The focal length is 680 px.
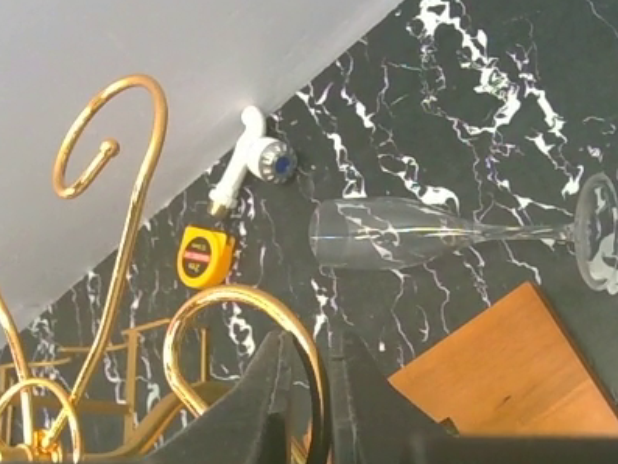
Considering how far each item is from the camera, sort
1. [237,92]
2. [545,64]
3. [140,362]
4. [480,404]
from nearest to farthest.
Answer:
[480,404], [545,64], [237,92], [140,362]

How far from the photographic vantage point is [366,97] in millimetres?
581

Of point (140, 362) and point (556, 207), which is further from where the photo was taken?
point (140, 362)

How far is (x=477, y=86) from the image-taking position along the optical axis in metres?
0.516

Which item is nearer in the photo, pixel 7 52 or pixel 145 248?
pixel 7 52

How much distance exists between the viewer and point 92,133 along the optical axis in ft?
2.017

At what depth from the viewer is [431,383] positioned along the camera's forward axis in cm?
45.9

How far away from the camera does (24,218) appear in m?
0.680

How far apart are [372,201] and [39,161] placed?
312 mm

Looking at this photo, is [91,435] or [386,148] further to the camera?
[91,435]

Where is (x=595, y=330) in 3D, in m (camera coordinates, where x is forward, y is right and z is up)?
(0.420, 0.181, -0.063)

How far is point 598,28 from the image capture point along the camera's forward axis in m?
0.465

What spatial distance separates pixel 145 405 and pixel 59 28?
35.9cm

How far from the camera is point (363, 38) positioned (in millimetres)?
600

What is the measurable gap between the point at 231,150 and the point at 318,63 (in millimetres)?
125

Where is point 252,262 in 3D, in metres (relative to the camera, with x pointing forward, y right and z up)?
(0.621, -0.051, -0.028)

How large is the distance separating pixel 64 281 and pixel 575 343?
580 mm

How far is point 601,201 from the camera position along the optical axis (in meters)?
0.436

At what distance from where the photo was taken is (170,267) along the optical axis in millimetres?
693

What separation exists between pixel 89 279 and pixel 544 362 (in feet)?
1.769

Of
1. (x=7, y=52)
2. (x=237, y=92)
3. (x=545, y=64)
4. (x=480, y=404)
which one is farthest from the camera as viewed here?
(x=237, y=92)

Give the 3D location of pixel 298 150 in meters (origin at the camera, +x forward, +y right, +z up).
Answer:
(0.617, -0.009, 0.074)

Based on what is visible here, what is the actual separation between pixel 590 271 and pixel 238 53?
34.4 cm
